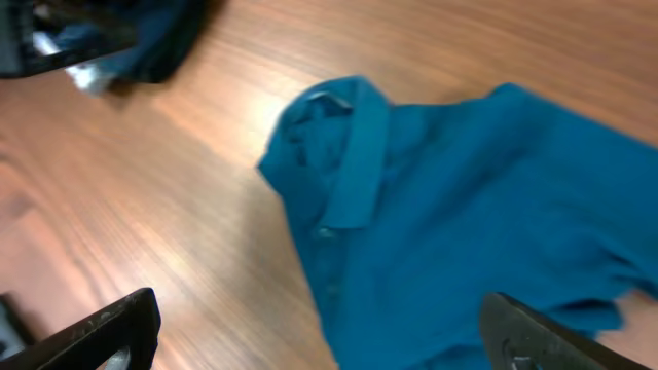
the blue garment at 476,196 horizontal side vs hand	right
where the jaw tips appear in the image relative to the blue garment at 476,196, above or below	below
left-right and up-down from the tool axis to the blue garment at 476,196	5.3 inches to the right, then 2.5 inches down
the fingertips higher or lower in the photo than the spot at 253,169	lower
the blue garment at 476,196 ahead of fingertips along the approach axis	7.8 inches
